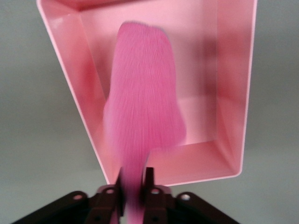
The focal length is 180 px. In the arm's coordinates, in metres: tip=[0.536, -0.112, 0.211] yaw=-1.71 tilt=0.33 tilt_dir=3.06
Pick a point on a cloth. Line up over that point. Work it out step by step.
Cloth: pixel (142, 107)
Spot straight below the gripper: (138, 178)
Offset right in the picture ≈ 0.005 m
Offset up in the picture ≈ 0.056 m
Picture right, in the arm's axes = (cos(yaw), sin(yaw)) = (cos(-1.71), sin(-1.71)) = (-0.139, -0.990)
Picture up, in the arm's axes = (-sin(yaw), cos(yaw)) = (0.990, -0.139)
Move = offset right × picture right + offset up × picture up = 0.005 × (-0.139, -0.990) + 0.056 × (0.990, -0.139) = (0.055, -0.013) m
Target = tip + move = (0.536, -0.112) + (0.055, -0.013) = (0.591, -0.125) m
Distance to move = √(0.055² + (-0.013)²) = 0.057 m
Lined up before the move (within 0.02 m)? 0.057 ≥ 0.02, so no
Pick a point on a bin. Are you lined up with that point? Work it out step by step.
Bin: pixel (236, 93)
Spot straight below the gripper: (138, 178)
Offset right in the picture ≈ 0.150 m
Offset up in the picture ≈ 0.030 m
Picture right, in the arm's axes = (cos(yaw), sin(yaw)) = (cos(-1.71), sin(-1.71)) = (-0.139, -0.990)
Picture up, in the arm's axes = (-sin(yaw), cos(yaw)) = (0.990, -0.139)
Move = offset right × picture right + offset up × picture up = 0.150 × (-0.139, -0.990) + 0.030 × (0.990, -0.139) = (0.009, -0.153) m
Target = tip + move = (0.536, -0.112) + (0.009, -0.153) = (0.545, -0.265) m
Distance to move = √(0.009² + (-0.153)²) = 0.153 m
Lined up (within 0.02 m)? 0.153 ≥ 0.02, so no
